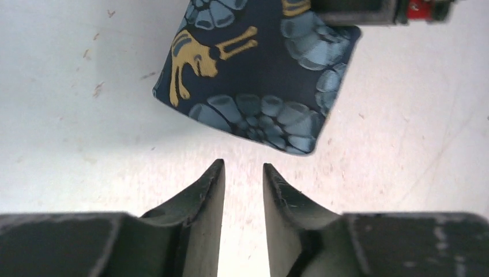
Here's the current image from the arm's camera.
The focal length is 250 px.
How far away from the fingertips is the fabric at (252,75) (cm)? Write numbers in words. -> six centimetres
